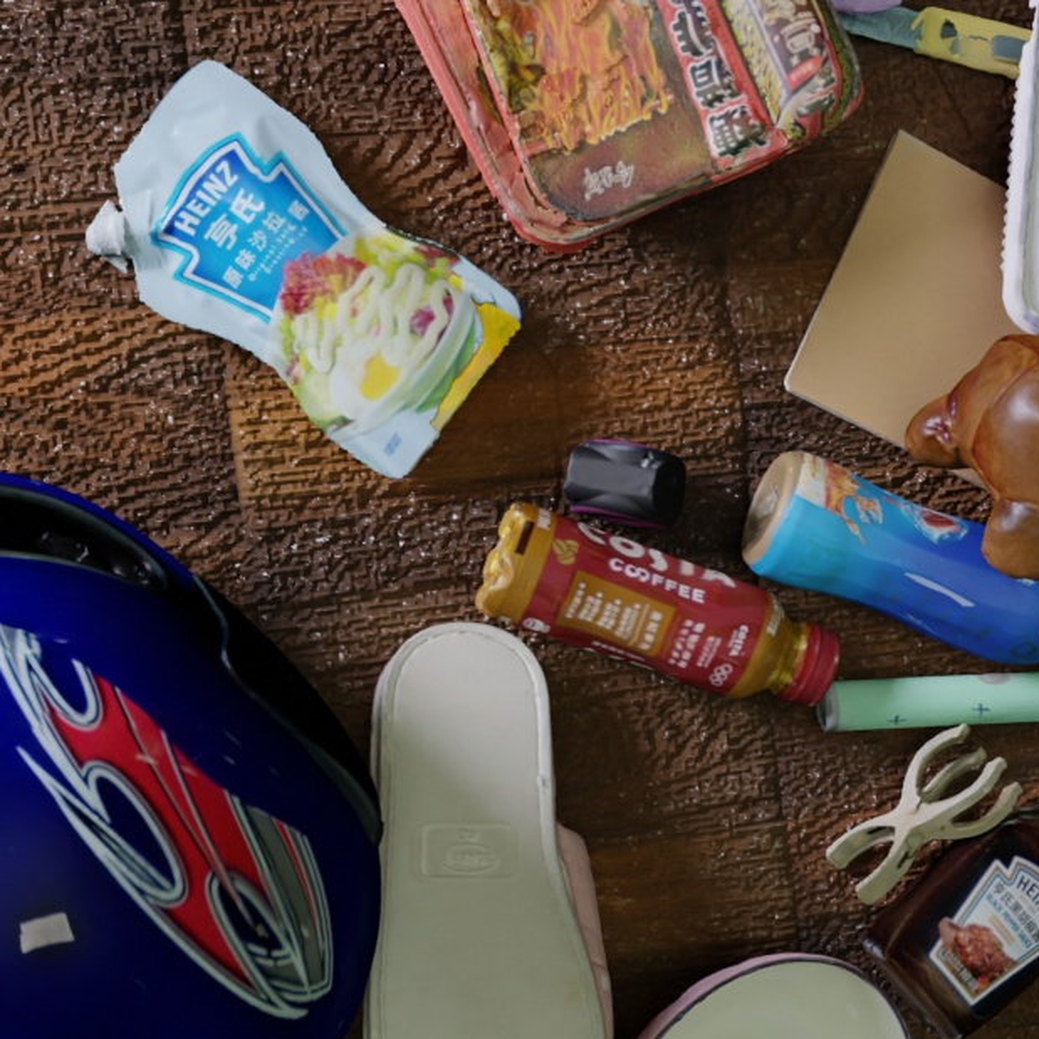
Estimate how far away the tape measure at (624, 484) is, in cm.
74.1
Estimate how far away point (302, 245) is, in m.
0.699
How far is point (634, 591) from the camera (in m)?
0.720
